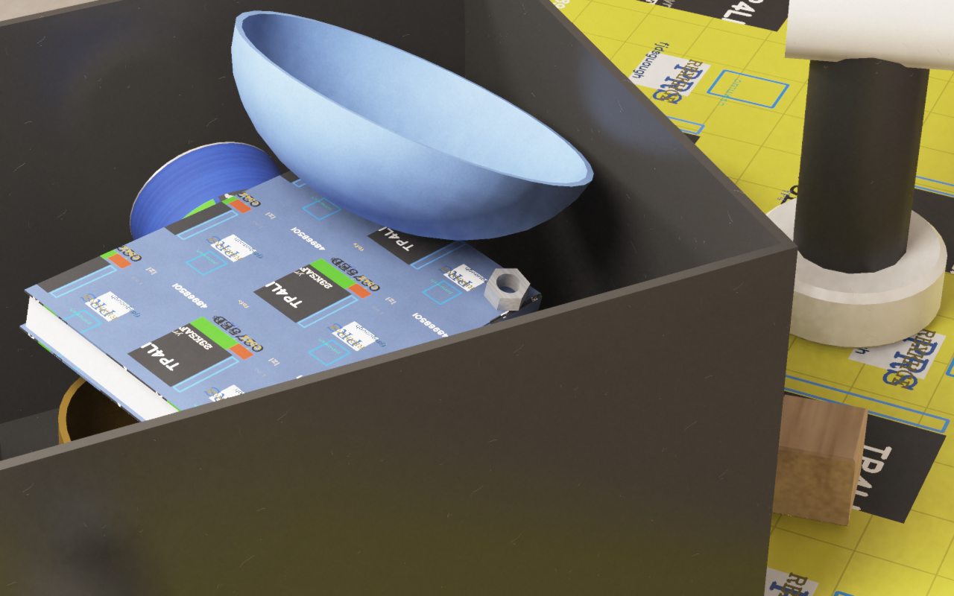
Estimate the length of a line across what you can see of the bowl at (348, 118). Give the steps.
Actual size ≈ 14.8 cm
Endpoints: (232, 65), (558, 213)
Apparent size = sqrt((558 - 232)^2 + (213 - 65)^2) = 358 px
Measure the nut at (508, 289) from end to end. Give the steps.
Actual size ≈ 1.7 cm
Endpoints: (489, 279), (524, 299)
Apparent size = sqrt((524 - 489)^2 + (299 - 279)^2) = 40 px
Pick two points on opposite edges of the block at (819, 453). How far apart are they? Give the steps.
Actual size ≈ 5.6 cm
Endpoints: (811, 519), (826, 401)
Apparent size = sqrt((826 - 811)^2 + (519 - 401)^2) = 119 px
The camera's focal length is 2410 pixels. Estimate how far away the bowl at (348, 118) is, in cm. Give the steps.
Depth = focal length * actual size / apparent size = 2410 * 14.8 / 358 = 99.6 cm
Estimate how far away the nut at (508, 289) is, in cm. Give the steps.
Depth = focal length * actual size / apparent size = 2410 * 1.7 / 40 = 102.4 cm
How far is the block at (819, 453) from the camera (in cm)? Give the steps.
Depth = focal length * actual size / apparent size = 2410 * 5.6 / 119 = 113.4 cm
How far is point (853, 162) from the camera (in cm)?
119.6
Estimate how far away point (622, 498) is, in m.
0.965
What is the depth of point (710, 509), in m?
0.992
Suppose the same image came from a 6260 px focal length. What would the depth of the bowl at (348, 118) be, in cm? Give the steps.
Depth = focal length * actual size / apparent size = 6260 * 14.8 / 358 = 258.8 cm
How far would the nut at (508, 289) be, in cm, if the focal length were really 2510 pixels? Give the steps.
Depth = focal length * actual size / apparent size = 2510 * 1.7 / 40 = 106.7 cm
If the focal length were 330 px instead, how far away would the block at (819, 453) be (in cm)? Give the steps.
Depth = focal length * actual size / apparent size = 330 * 5.6 / 119 = 15.5 cm
